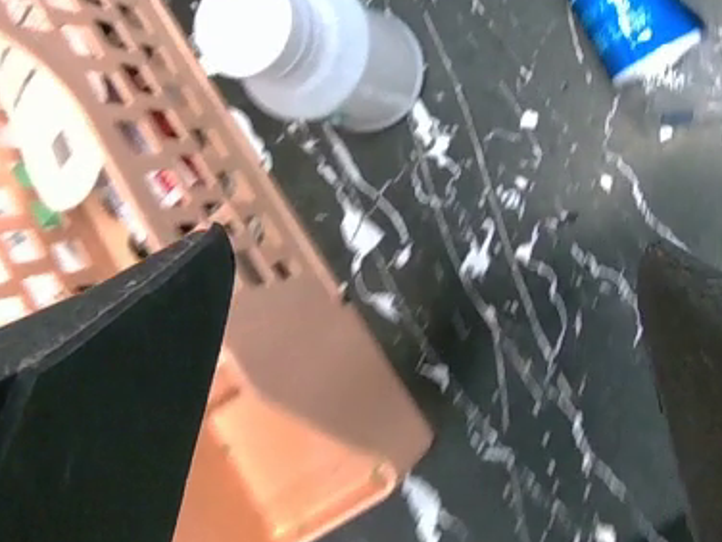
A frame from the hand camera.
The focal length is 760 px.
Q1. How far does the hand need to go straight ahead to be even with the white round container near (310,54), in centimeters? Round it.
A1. 8 cm.

